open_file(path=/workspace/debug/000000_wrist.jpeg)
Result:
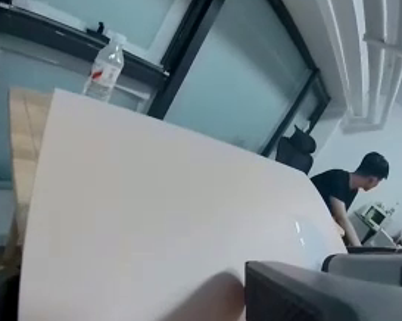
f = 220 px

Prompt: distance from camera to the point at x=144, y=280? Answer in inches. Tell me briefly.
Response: Depth: 2.8 inches.

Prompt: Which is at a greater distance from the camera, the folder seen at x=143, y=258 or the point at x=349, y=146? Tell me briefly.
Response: the point at x=349, y=146

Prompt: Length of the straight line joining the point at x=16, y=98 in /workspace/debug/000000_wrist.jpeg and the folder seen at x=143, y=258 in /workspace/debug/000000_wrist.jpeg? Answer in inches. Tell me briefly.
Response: Roughly 22.1 inches.

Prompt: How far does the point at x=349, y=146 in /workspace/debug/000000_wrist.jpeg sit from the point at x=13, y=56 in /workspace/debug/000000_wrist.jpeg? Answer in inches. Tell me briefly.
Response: Close to 186.6 inches.

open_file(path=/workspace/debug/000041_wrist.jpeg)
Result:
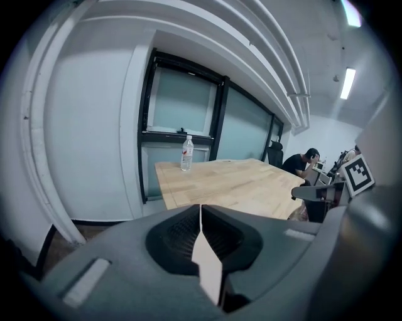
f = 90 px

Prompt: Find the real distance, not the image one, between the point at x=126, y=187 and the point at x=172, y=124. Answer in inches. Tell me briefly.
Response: Roughly 30.8 inches in a straight line.

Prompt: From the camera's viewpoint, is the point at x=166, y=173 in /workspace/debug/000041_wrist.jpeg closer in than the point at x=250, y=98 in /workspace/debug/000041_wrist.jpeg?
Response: Yep

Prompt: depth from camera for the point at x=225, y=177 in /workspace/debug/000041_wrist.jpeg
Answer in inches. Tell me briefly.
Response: 24.4 inches from the camera.

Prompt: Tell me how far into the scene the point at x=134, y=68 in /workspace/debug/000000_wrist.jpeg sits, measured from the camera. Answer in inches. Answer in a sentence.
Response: The depth is 40.4 inches.

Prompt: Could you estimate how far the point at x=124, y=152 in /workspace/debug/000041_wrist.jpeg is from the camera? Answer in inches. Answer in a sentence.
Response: It's about 22.2 inches away.

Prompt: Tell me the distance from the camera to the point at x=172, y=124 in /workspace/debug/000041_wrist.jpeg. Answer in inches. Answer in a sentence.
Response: The point at x=172, y=124 in /workspace/debug/000041_wrist.jpeg sits about 39.7 inches away.

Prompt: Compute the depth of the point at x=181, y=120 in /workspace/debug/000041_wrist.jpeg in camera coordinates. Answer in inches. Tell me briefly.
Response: 41.0 inches or so.

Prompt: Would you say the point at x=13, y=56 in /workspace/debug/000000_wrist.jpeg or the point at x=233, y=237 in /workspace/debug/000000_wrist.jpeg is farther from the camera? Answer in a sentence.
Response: The point at x=13, y=56 in /workspace/debug/000000_wrist.jpeg sits farther back.

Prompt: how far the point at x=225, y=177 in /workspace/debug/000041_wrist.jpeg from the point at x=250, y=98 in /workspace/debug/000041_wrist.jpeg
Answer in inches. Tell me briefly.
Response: About 63.1 inches, straight-line.

